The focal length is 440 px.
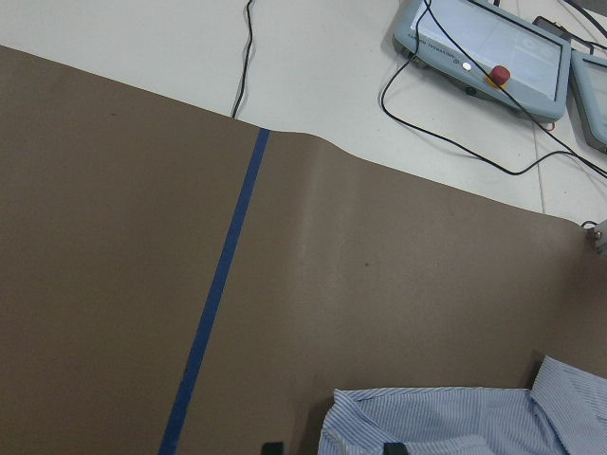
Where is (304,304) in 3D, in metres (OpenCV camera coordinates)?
(0.001, 0.061, 0.358)

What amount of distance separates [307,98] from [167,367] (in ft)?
1.410

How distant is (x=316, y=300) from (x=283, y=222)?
75 mm

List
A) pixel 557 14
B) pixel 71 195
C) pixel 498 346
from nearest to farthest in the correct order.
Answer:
1. pixel 71 195
2. pixel 498 346
3. pixel 557 14

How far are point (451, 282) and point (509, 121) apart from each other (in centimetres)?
41.8

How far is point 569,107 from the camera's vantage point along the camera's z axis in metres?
0.761

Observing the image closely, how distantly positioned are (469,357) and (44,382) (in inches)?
12.67

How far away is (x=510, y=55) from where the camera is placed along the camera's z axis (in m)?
0.740

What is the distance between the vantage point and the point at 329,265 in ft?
1.250

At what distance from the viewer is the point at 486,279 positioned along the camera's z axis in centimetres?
41.5

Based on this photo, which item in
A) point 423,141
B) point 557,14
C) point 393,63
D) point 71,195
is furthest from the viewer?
point 557,14

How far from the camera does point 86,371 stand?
29.7 cm

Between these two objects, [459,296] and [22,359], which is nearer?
[22,359]

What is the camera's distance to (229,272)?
0.355 meters

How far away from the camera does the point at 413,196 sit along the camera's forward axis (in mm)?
441

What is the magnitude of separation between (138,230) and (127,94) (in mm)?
144

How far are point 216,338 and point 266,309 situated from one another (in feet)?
0.147

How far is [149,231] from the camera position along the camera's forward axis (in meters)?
0.354

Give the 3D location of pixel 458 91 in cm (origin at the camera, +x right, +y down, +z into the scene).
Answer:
(24.8, -22.3, 70.8)

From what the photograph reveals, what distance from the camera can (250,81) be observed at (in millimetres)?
606

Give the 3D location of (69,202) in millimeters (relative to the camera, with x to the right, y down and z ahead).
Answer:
(-185, -22, 349)

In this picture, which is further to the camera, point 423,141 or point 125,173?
point 423,141

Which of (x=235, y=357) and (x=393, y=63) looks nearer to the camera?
(x=235, y=357)
